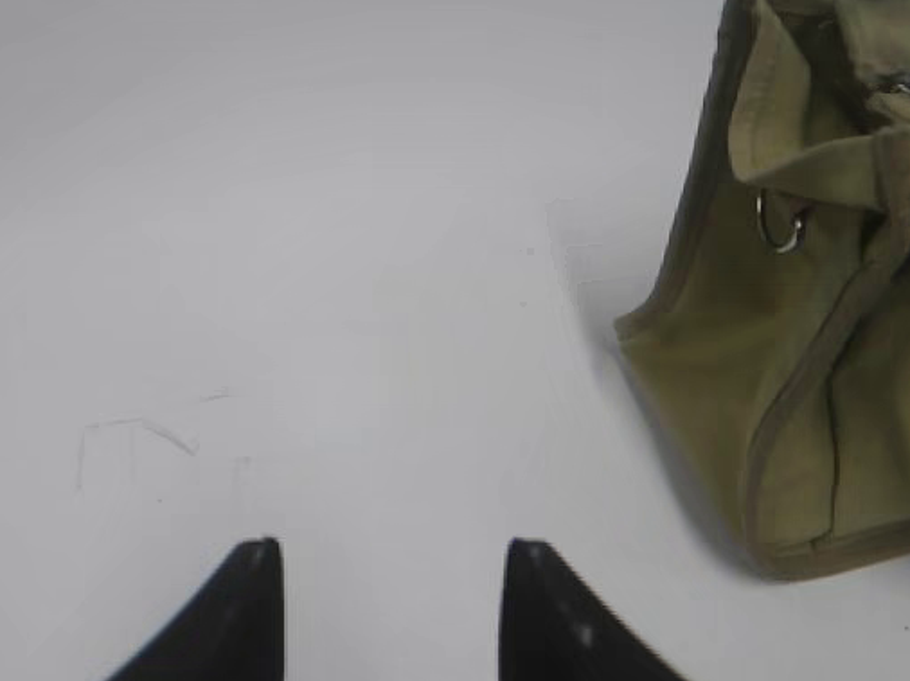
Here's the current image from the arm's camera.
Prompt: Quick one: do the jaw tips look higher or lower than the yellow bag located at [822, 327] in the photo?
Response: Lower.

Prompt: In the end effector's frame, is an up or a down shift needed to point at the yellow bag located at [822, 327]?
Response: down

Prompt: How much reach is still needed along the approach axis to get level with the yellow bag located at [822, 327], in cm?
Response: 19.1

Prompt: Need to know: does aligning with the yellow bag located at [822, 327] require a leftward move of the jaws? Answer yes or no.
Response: No.

